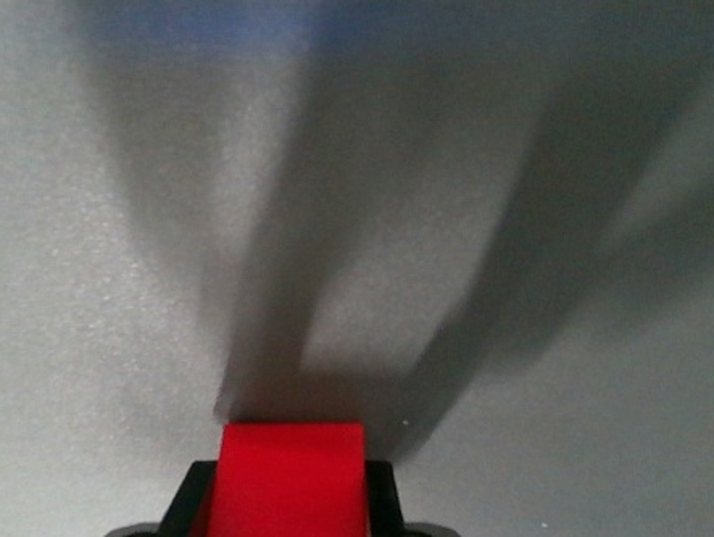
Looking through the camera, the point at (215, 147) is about 10.6 cm away.
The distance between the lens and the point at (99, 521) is 18.4 cm.
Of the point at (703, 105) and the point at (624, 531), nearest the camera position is the point at (703, 105).
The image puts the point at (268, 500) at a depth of 13.7 cm.
